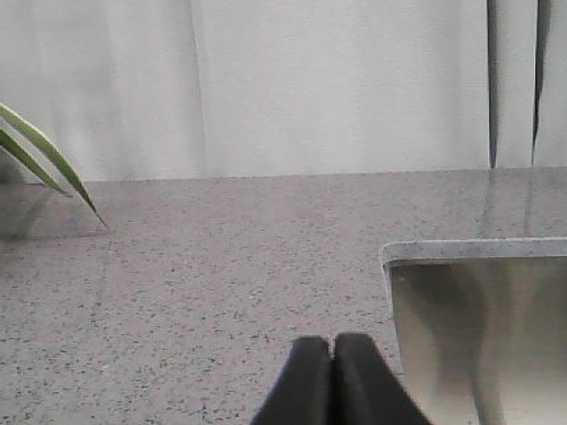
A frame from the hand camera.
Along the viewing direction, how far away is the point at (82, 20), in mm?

~627 mm

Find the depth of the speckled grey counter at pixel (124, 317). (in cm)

~40.3 cm

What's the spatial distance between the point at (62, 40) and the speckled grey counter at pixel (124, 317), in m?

~0.349 m

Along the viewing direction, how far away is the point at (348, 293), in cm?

~41.6 cm

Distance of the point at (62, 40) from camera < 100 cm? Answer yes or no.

yes

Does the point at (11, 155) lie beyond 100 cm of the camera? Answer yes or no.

no

